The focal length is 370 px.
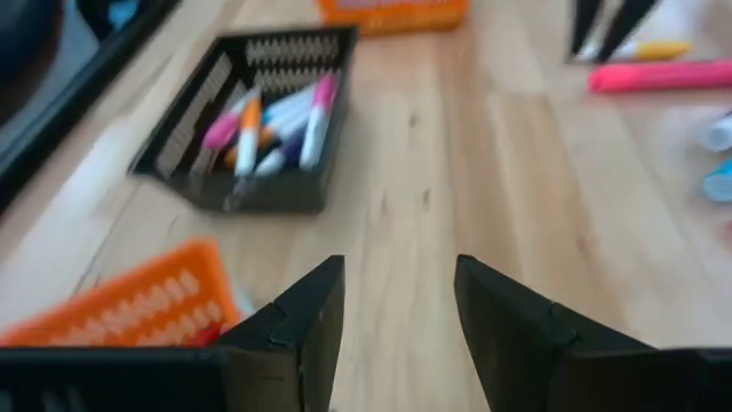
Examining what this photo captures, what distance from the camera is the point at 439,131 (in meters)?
0.270

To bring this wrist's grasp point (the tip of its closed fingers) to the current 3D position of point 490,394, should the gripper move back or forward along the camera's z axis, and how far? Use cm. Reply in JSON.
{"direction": "back", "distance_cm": 2.6}

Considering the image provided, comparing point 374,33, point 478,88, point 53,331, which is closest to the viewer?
point 53,331

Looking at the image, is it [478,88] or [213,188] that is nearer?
[213,188]

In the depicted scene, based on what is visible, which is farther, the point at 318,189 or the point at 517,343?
the point at 318,189

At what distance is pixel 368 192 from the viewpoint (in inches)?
9.54

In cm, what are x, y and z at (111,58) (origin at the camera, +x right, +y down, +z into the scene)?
(-26.4, -15.5, 37.7)

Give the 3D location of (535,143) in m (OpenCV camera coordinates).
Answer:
(0.114, -0.045, 0.251)

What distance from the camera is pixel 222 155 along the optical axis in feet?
0.868

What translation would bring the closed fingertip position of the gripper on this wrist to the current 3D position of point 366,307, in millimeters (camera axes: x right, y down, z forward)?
(-11, 32, 86)

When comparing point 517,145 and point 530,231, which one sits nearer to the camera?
point 530,231

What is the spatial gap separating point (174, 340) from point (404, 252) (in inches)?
5.01

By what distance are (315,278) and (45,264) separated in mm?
247

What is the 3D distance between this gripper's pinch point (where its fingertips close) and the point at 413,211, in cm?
12.2

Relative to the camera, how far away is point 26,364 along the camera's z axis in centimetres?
3.5

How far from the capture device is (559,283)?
191mm

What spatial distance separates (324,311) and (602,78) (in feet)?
0.952

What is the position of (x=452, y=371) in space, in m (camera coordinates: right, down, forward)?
(0.039, 0.075, 0.171)

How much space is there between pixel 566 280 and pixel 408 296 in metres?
0.082

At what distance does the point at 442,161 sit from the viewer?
251mm

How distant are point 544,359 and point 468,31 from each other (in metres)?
0.350

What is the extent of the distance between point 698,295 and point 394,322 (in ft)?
0.488

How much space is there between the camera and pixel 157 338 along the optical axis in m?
0.177

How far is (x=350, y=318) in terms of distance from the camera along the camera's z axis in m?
0.193

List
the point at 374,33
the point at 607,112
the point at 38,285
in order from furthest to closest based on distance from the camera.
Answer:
the point at 374,33 → the point at 607,112 → the point at 38,285

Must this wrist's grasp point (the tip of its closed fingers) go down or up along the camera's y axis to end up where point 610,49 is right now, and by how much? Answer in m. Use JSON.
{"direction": "up", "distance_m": 0.076}

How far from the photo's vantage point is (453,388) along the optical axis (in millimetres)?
167
